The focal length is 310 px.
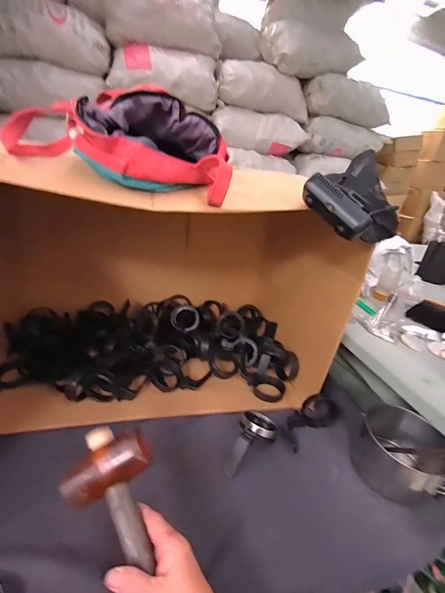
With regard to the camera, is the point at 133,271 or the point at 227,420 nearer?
the point at 227,420

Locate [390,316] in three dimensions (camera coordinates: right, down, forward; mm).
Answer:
(336, 39, 621)

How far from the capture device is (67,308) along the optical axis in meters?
0.767

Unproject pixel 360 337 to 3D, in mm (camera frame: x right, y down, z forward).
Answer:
(265, 79, 598)

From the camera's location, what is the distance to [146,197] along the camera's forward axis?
16.93 inches

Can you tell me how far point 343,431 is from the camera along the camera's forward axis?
0.607 meters

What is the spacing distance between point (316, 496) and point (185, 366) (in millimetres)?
366

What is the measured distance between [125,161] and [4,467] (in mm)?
468

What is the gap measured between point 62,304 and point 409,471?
0.792 m

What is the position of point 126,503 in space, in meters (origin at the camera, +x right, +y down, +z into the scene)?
(-0.110, 0.236, 0.346)

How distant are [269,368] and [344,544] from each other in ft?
1.168

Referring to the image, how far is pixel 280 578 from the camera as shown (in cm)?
44.0

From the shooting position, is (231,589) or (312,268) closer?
(231,589)

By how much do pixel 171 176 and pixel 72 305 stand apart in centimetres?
50.1

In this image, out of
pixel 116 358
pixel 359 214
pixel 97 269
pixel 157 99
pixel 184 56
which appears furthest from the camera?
pixel 184 56

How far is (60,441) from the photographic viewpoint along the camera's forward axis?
46.8cm

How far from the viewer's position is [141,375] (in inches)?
26.06

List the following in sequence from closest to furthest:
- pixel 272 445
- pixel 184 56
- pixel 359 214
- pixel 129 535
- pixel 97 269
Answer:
pixel 129 535
pixel 359 214
pixel 272 445
pixel 97 269
pixel 184 56

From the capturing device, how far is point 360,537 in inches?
18.82

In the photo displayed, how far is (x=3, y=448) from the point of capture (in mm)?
472

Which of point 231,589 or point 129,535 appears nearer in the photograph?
point 129,535

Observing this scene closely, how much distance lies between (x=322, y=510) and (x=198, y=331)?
1.458ft

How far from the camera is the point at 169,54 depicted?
2300 mm
